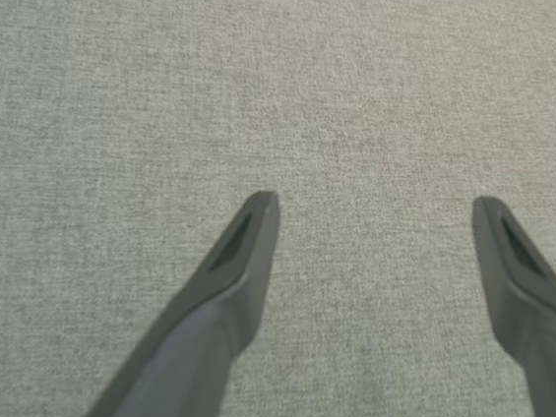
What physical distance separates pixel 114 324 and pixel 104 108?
71 mm

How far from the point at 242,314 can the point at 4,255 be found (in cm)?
9.1

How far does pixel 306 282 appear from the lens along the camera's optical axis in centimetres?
15.3

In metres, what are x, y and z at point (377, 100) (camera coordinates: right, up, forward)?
(0.040, 0.043, 0.187)

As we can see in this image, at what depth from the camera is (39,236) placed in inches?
5.78

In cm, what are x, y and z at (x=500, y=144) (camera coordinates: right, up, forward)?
(9.2, 2.7, 18.8)

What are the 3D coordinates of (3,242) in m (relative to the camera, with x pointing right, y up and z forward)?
(-0.076, -0.009, 0.145)

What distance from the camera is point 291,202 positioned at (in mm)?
163

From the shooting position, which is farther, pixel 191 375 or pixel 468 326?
pixel 468 326

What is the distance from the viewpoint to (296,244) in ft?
0.516

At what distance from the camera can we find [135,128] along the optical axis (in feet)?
0.545

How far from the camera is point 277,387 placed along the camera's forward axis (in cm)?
14.1

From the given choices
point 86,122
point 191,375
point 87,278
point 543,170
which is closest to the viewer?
point 191,375

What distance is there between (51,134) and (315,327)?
0.102 meters

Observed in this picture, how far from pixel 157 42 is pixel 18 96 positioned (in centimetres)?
5.0

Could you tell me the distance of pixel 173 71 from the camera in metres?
0.179

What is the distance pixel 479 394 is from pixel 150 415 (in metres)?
0.121

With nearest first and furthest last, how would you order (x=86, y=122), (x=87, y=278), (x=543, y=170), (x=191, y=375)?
(x=191, y=375) → (x=87, y=278) → (x=86, y=122) → (x=543, y=170)

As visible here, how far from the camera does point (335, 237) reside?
0.525 ft

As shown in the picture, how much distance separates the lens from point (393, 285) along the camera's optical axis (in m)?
0.156

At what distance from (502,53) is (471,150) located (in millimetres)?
66

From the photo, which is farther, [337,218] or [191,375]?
[337,218]

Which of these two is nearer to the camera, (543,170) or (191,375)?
(191,375)
